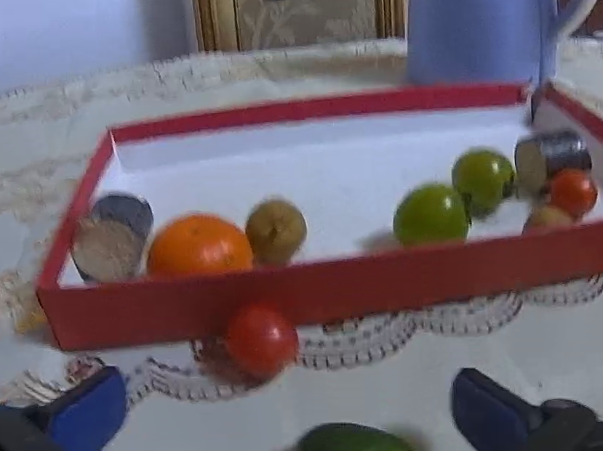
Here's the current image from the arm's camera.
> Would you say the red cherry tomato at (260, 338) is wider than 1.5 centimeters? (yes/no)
Yes.
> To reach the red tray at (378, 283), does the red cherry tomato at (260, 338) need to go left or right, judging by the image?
Right.
